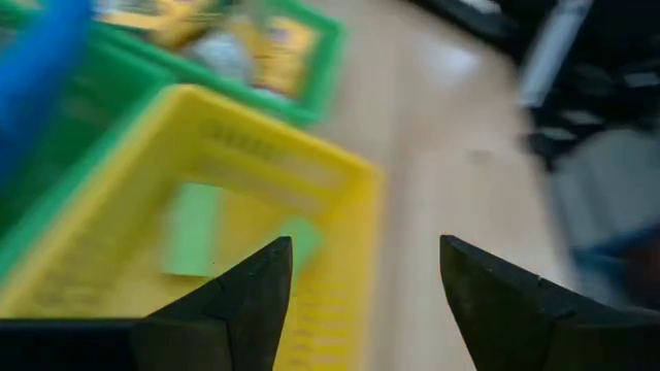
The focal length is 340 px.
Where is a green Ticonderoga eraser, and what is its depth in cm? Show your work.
Pixel: (193, 227)
Edge pixels: (170, 227), (216, 232)
Apparent size = sqrt((216 - 170)^2 + (232 - 227)^2) = 46 px
Real size ≈ 2.2 cm
Depth = focal length * real size / apparent size = 340 * 2.2 / 46 = 16.3 cm
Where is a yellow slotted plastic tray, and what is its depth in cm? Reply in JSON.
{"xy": [202, 140], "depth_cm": 17.7}
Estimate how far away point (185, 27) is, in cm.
18.2
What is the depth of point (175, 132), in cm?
16.6
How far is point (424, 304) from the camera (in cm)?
21.7
